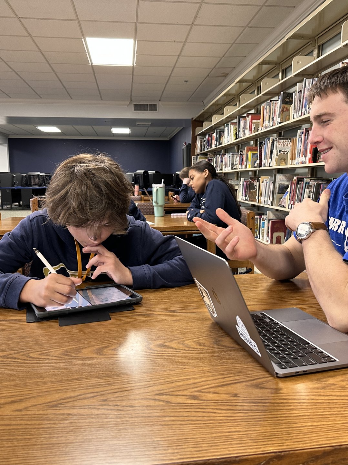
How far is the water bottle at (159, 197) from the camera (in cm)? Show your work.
Opposite edges: (158, 184), (158, 216)
Actual span: about 27.8 cm
Span in the image = 216 - 184 = 32 px
Focal length: about 390 px
Depth = focal length * actual span / span in the image = 390 * 27.8 / 32 = 338.8 cm
